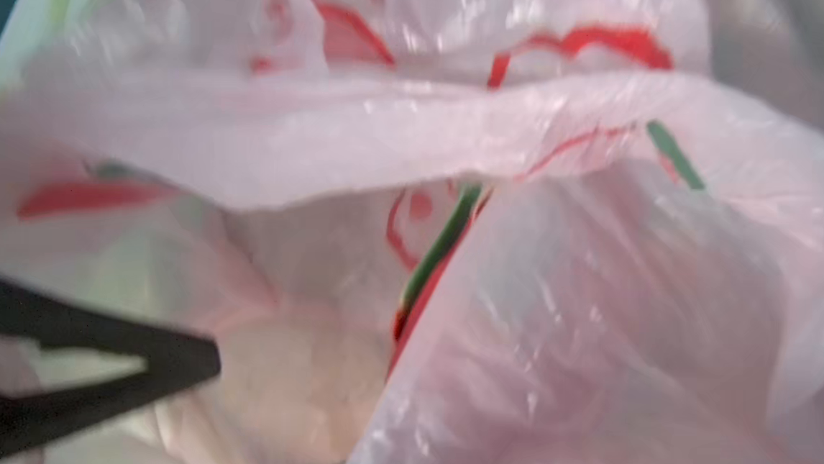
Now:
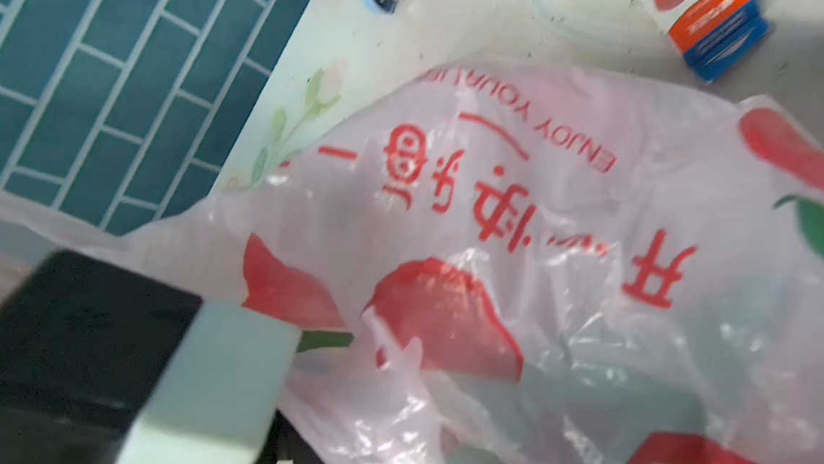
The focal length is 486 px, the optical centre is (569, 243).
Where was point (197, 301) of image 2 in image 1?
moved
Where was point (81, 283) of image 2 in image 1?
moved
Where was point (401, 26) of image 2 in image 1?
out of view
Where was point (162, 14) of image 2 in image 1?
out of view
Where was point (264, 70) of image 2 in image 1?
out of view
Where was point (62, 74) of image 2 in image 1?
out of view
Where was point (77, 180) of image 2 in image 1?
out of view
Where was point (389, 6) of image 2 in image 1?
out of view
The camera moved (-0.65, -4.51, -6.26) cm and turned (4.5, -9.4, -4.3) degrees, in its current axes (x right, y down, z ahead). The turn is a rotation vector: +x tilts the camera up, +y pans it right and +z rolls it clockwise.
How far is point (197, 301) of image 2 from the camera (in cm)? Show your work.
Same point in image 1: it moved, so can't triangulate
Estimated depth ≈ 9.7 cm
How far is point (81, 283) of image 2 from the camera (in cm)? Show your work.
Same point in image 1: it moved, so can't triangulate
Estimated depth ≈ 8.8 cm
